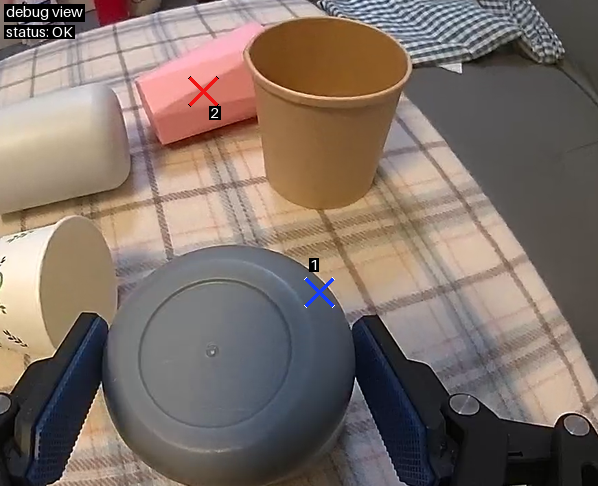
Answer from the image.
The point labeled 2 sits 10 inches from the camera.
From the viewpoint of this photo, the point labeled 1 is 4 inches away.
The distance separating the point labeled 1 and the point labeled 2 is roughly 7 inches.
